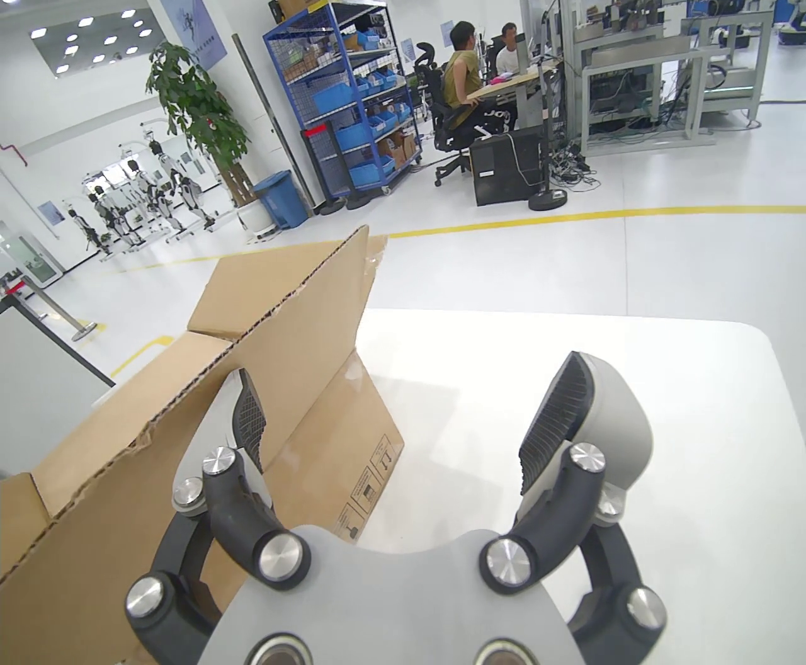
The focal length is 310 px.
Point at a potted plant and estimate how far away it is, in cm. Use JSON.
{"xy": [189, 94], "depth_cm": 271.3}
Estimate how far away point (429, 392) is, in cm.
40.5
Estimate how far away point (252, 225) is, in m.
3.660
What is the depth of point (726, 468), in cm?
24.0
